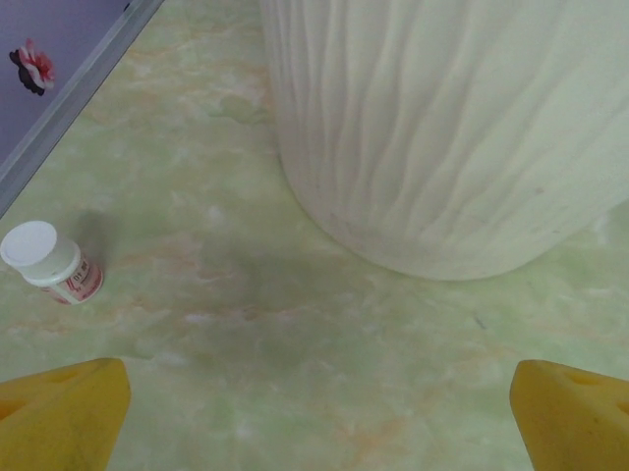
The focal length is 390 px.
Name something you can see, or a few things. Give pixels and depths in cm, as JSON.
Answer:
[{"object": "red-printed label", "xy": [81, 283], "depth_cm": 21.3}]

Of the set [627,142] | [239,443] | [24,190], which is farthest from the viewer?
[24,190]

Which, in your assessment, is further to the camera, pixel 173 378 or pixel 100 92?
pixel 100 92

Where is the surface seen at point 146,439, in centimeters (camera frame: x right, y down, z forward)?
(-8.4, 10.2, 19.1)

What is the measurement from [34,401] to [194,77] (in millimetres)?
303

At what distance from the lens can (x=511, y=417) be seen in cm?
20.4

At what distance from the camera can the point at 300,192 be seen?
24.4 centimetres

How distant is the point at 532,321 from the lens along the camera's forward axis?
231 mm

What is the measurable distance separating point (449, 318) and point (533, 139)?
13.4 centimetres

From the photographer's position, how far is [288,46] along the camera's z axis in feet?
0.49

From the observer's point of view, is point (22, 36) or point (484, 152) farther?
point (22, 36)

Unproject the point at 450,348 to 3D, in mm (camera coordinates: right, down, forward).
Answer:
(78, 65, 221)

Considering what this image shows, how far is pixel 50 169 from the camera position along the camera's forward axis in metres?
0.27

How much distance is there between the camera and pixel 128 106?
11.83 inches

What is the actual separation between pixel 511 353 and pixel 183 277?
0.20 m

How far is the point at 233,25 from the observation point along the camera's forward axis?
1.177ft

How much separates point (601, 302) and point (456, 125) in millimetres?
198

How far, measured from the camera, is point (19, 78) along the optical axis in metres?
0.32
